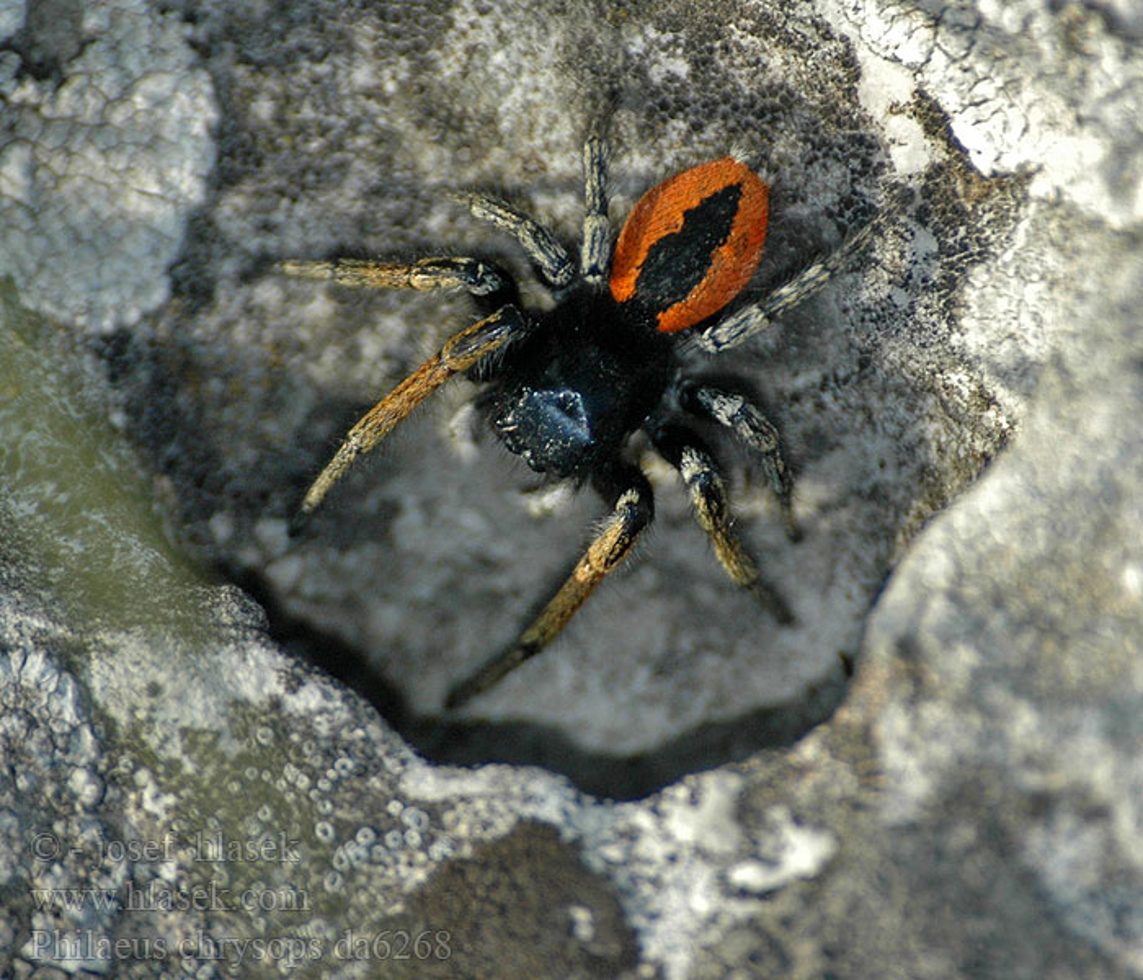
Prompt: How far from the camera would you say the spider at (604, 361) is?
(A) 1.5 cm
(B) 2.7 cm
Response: (B)

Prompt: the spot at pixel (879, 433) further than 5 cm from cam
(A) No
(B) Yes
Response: (A)

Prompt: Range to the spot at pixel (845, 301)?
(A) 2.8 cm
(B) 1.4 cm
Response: (A)

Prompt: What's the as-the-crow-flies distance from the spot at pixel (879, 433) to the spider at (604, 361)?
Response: 0.7 cm.

